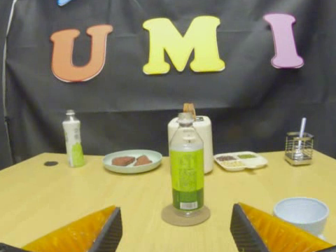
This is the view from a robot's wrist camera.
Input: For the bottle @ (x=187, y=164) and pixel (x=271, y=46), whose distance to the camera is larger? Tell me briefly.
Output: That would be pixel (x=271, y=46).
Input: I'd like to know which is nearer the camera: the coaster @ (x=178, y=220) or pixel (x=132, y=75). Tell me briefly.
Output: The coaster @ (x=178, y=220) is the nearer one.
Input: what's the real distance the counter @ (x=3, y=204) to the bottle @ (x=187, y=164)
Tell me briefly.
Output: Around 0.406 m.
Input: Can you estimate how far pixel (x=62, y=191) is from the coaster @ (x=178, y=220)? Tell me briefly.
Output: Around 0.300 m.
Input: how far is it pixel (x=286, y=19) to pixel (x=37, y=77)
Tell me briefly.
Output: Estimated: 1.193 m.
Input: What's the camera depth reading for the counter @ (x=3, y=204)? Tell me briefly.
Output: It's 0.357 m away.
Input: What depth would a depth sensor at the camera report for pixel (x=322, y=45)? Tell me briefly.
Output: Close to 0.787 m.
